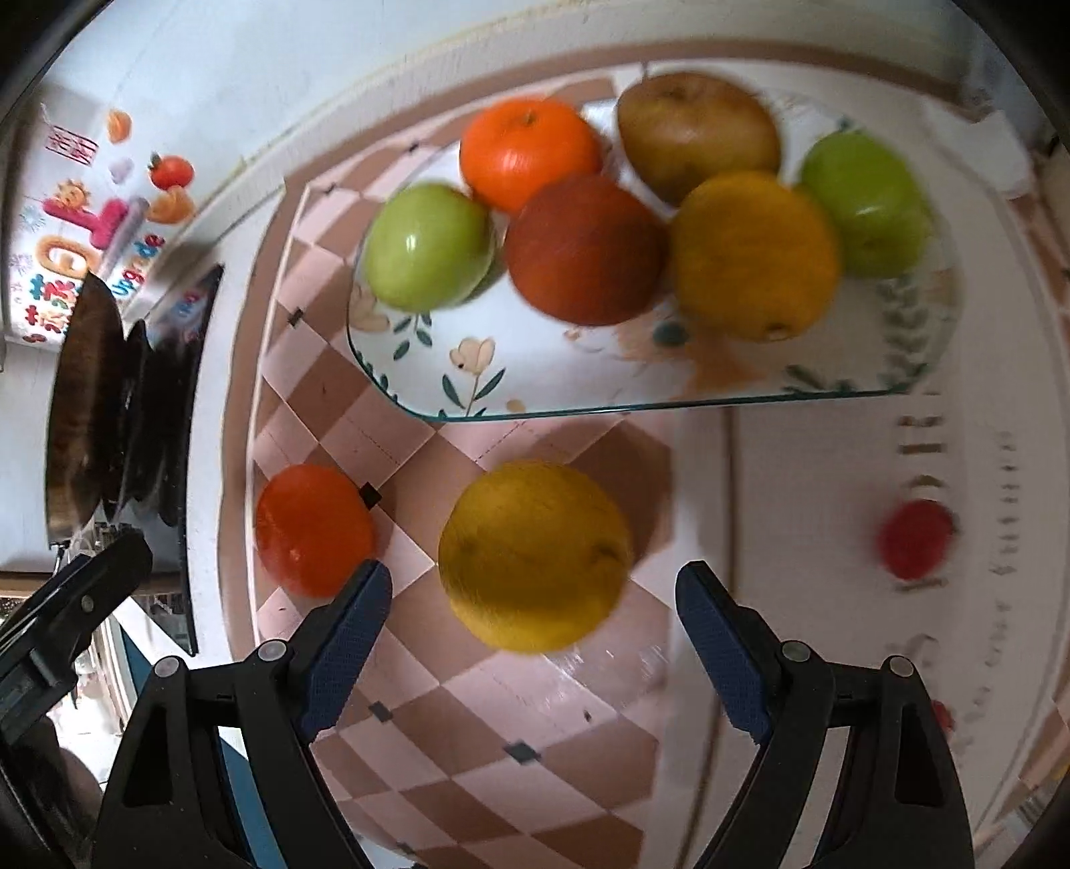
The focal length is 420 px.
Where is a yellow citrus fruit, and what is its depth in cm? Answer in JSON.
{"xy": [533, 544], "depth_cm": 10.3}
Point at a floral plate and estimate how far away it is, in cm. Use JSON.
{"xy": [488, 357], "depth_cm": 16.9}
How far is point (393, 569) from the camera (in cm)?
18.6
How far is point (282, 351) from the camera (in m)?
0.239
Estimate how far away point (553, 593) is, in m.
0.102
